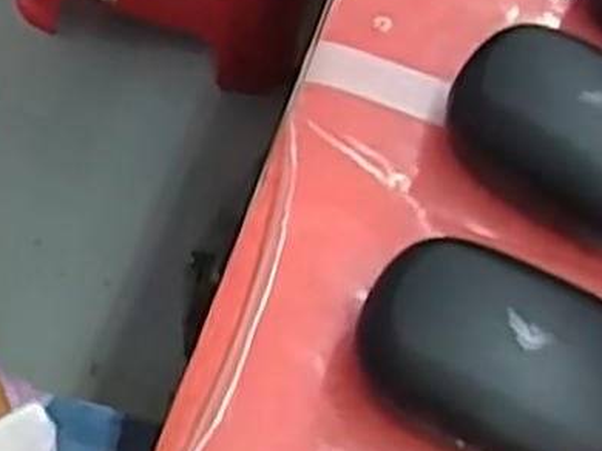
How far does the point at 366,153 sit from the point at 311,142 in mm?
19

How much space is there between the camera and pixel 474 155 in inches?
13.94

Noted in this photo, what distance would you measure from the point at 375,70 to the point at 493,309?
122mm

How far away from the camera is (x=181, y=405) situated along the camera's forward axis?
12.17 inches

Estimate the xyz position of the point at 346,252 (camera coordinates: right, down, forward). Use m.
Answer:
(0.014, 0.009, 0.342)

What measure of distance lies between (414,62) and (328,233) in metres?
0.083

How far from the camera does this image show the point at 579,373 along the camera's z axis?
290 millimetres

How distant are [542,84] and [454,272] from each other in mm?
75

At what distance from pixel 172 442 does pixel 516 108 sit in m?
0.146

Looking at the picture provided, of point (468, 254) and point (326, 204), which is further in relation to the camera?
point (326, 204)

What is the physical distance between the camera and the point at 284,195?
0.354 m

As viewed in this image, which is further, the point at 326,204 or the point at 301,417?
the point at 326,204

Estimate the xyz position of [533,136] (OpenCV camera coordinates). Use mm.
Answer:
(71, -27, 342)

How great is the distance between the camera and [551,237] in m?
0.352

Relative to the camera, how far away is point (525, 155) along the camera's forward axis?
1.135 feet

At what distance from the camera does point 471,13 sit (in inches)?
15.99

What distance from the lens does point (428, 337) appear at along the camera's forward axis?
0.970ft

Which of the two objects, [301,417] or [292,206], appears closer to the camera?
[301,417]

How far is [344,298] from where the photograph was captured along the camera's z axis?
0.333 meters

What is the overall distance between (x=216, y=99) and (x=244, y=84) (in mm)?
45

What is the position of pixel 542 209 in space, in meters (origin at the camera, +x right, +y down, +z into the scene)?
(0.076, -0.005, 0.351)
